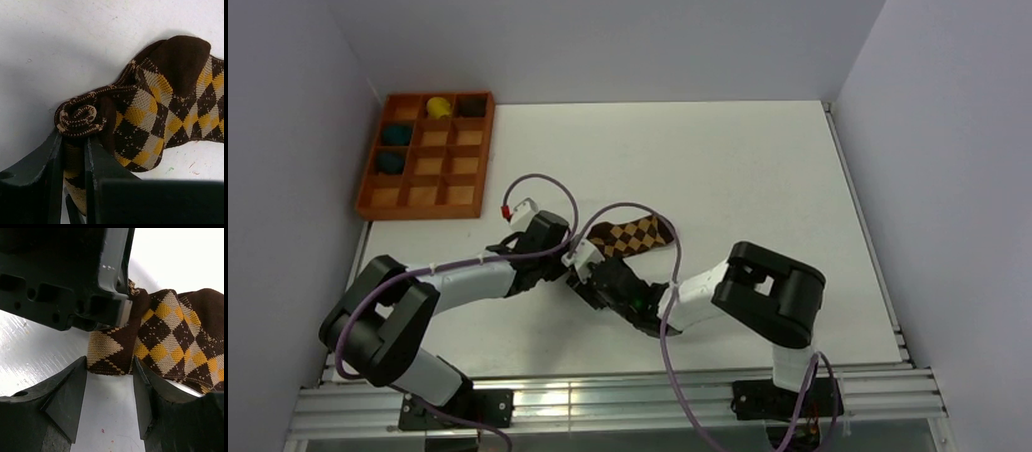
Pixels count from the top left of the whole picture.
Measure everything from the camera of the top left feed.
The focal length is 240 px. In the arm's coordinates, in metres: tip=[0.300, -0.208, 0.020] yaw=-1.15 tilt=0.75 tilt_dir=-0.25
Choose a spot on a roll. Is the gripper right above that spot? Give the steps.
Roll: pixel (80, 116)
Going straight down, the gripper lands at: (67, 125)
Offset right in the picture ~ -0.002 m
Offset up in the picture ~ 0.013 m
Picture right, in the arm's axes = (cos(yaw), sin(yaw)) = (cos(-1.15), sin(-1.15)) = (0.408, -0.913)
Picture up, in the arm's axes = (-sin(yaw), cos(yaw)) = (0.913, 0.408)
Move = offset right * picture right + offset up * picture up = -0.002 * (0.408, -0.913) + 0.013 * (0.913, 0.408) = (0.011, 0.007) m
Goal = tip + move = (0.300, -0.208) + (0.011, 0.007) = (0.311, -0.201) m
Distance to move = sqrt(0.011**2 + 0.007**2) = 0.013 m
Lined up (within 0.02 m)? 0.013 < 0.02, so yes
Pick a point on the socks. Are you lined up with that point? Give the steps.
Socks: pixel (195, 100)
Going straight down, the gripper lands at: (67, 125)
Offset right in the picture ~ 0.108 m
Offset up in the picture ~ 0.006 m
Picture right, in the arm's axes = (cos(yaw), sin(yaw)) = (cos(-1.15), sin(-1.15)) = (0.408, -0.913)
Picture up, in the arm's axes = (-sin(yaw), cos(yaw)) = (0.913, 0.408)
Move = offset right * picture right + offset up * picture up = 0.108 * (0.408, -0.913) + 0.006 * (0.913, 0.408) = (0.050, -0.096) m
Goal = tip + move = (0.300, -0.208) + (0.050, -0.096) = (0.350, -0.304) m
Distance to move = sqrt(0.050**2 + (-0.096)**2) = 0.108 m
Lined up (within 0.02 m)? 0.108 >= 0.02, so no
